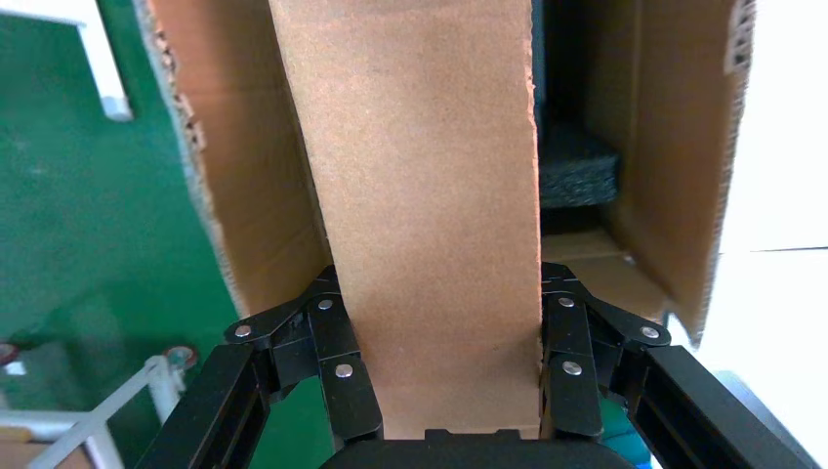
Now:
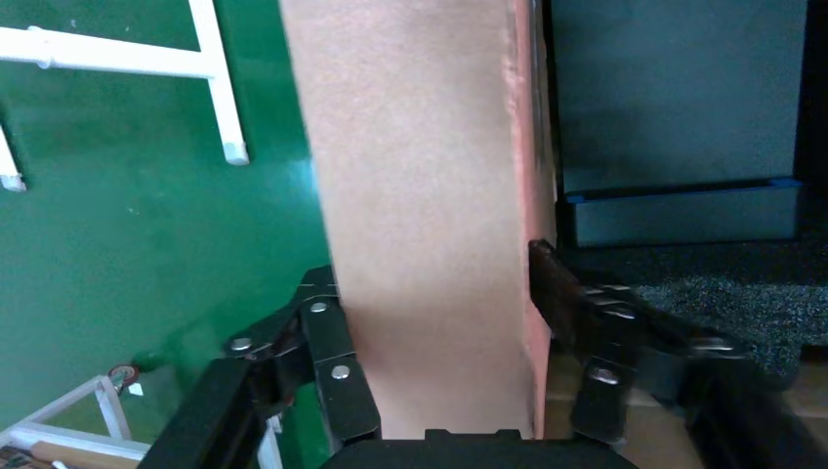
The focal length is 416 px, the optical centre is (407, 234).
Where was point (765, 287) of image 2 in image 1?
hidden
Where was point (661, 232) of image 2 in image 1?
hidden
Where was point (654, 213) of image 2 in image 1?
hidden
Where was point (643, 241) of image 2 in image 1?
hidden
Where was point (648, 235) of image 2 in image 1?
hidden
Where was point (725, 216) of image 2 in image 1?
hidden
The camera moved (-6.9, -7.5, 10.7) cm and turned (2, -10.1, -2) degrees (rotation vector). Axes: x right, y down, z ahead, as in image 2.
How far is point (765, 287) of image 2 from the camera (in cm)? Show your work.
Match in image 1: hidden, so can't triangulate
Depth ≈ 27.2 cm
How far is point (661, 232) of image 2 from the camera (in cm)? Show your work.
Match in image 1: hidden, so can't triangulate
Depth ≈ 33.3 cm
